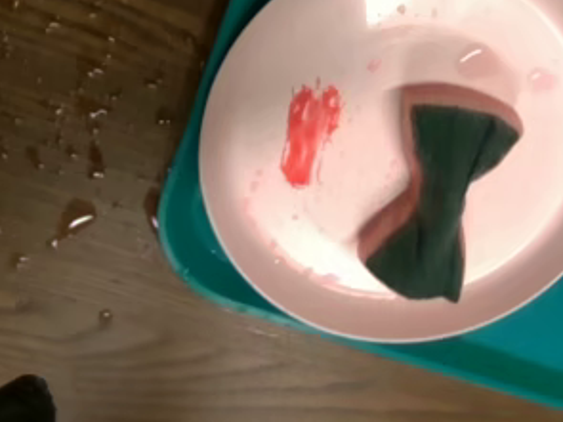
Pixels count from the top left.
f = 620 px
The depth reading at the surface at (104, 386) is 0.35 meters.
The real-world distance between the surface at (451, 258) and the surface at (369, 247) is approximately 0.04 meters.
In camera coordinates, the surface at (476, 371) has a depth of 0.33 meters.
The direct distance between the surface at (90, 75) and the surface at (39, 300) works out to 0.12 meters.
